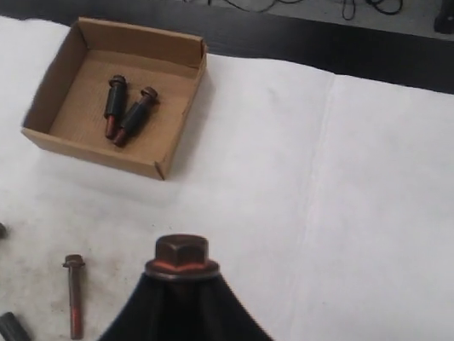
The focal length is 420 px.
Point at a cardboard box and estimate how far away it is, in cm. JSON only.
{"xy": [65, 123], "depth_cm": 47.5}
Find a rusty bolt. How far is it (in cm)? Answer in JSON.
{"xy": [180, 259], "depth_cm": 11.1}
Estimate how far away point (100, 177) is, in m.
0.443
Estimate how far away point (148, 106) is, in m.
0.462
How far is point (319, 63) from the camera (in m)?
0.463
